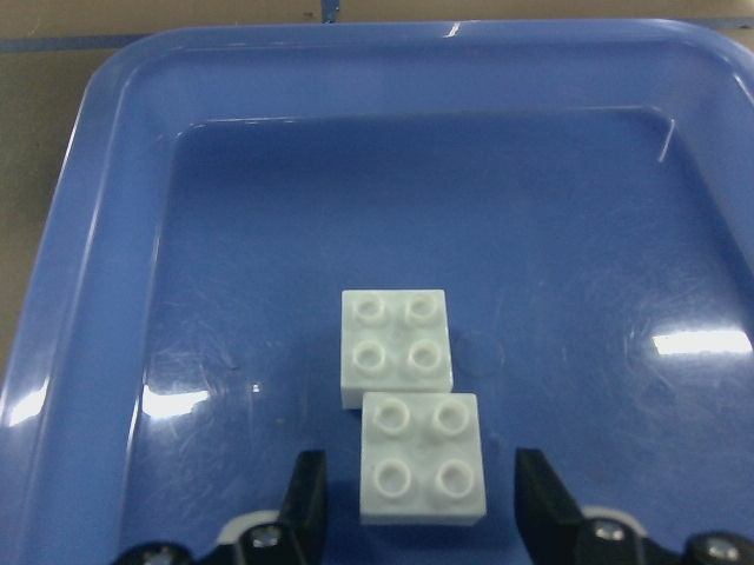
The blue tray at x=548, y=171 doesn't move. Which way, right or left, does the block at x=422, y=471 need to travel in the image to reach it?
[A] left
[B] right
B
Should the blue tray at x=548, y=171 go down or up in the frame in order to reach the block at x=422, y=471?
[A] up
[B] down
B
The block at x=422, y=471 is staying where it is; to get the blue tray at x=548, y=171 there, must it go farther from the camera or closer to it?
[A] farther
[B] closer
B
